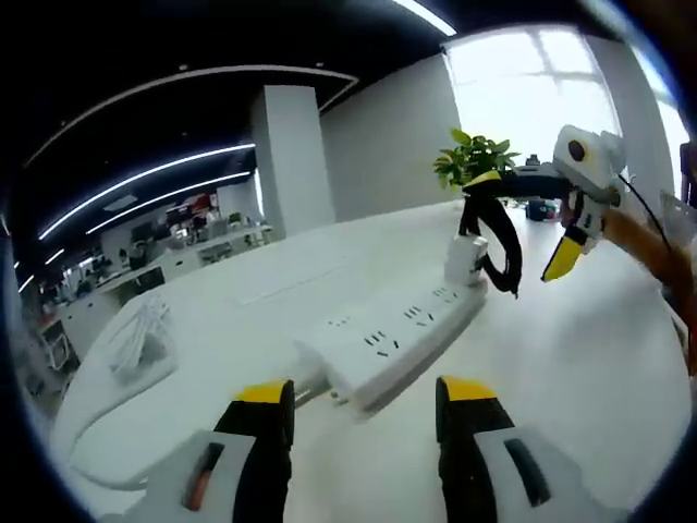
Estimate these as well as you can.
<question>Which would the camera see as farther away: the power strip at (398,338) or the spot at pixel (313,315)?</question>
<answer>It would be the spot at pixel (313,315).</answer>
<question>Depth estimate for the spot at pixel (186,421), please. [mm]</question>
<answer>The spot at pixel (186,421) sits about 121 mm away.</answer>
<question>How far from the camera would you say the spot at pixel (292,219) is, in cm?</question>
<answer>About 279 cm from the camera.</answer>
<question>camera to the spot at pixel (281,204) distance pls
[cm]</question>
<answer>The depth is 266 cm.</answer>
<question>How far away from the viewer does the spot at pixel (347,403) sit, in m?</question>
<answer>Maybe 0.15 m.</answer>
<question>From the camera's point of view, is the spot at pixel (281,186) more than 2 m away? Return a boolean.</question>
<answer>true</answer>
